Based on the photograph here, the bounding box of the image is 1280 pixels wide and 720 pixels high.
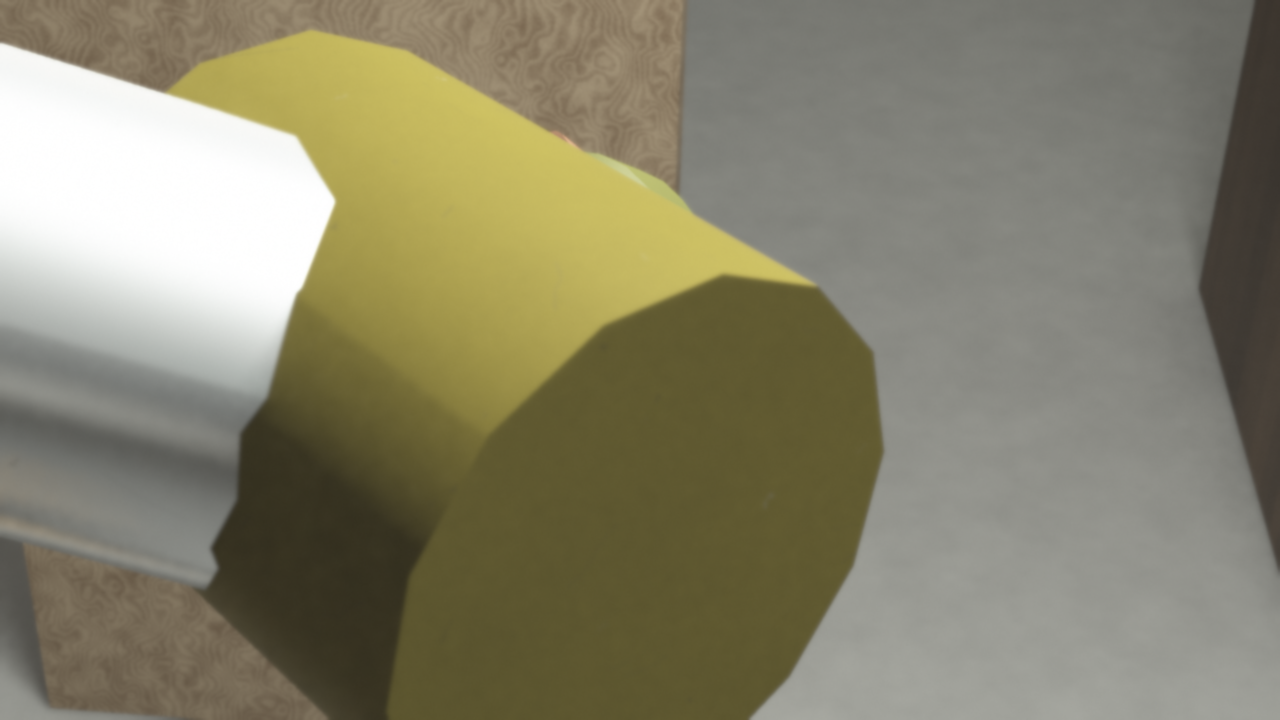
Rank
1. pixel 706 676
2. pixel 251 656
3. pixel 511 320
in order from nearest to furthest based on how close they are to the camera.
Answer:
1. pixel 511 320
2. pixel 706 676
3. pixel 251 656

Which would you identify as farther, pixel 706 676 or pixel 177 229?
pixel 706 676

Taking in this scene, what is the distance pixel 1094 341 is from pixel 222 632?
1164 mm

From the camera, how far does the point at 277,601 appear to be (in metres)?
0.217

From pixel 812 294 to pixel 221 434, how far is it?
2.49 inches

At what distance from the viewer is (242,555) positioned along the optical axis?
0.221 m

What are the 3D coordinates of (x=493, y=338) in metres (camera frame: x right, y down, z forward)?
(-0.014, -0.002, 0.205)

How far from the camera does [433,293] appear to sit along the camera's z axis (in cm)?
21.2

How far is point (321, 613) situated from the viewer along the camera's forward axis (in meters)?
0.211

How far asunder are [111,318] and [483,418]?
0.043m

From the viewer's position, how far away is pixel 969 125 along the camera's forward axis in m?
3.027

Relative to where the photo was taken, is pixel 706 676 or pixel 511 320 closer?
pixel 511 320

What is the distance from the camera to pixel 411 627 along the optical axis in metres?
0.202

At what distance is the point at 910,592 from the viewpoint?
6.968 feet

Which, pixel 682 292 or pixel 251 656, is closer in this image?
pixel 682 292

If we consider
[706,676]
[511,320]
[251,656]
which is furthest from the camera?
[251,656]

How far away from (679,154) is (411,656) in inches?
57.02

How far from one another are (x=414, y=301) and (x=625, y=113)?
1370 millimetres

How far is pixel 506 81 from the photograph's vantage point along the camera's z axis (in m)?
1.565

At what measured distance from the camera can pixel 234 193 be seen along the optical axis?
22.2cm

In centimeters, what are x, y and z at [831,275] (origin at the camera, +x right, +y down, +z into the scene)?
(24.1, -10.7, 265.6)

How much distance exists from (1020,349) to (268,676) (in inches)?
41.21

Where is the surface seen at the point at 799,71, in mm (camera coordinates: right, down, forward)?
(240, -434, 3168)
